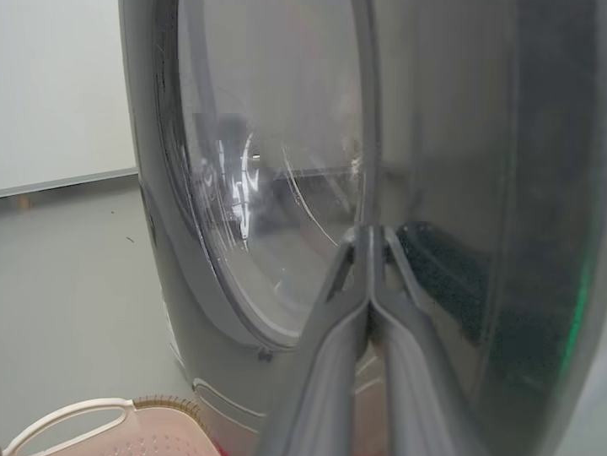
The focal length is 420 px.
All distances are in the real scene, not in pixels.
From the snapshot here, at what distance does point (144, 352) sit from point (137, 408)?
11.98 inches

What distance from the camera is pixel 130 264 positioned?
0.967 meters

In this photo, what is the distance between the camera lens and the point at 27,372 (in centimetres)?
67.8

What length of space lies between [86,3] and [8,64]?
0.703 feet

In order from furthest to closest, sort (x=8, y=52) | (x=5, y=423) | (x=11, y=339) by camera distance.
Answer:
(x=8, y=52) > (x=11, y=339) > (x=5, y=423)

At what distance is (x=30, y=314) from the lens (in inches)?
31.79

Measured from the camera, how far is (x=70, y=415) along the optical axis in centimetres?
41.2

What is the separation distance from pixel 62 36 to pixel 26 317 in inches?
24.40

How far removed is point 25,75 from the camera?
3.174 feet

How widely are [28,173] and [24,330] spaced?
43.7 centimetres

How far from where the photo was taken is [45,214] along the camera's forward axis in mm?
1188

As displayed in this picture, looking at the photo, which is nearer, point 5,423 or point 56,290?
point 5,423

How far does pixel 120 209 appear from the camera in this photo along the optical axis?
1.226 meters

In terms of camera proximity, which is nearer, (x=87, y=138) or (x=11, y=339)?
(x=11, y=339)

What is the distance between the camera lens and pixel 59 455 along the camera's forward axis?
0.408m

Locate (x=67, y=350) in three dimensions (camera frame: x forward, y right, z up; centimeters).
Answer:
(72.6, -39.0, -20.3)

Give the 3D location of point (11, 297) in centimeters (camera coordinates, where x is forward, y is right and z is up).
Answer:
(84.7, -55.7, -13.4)
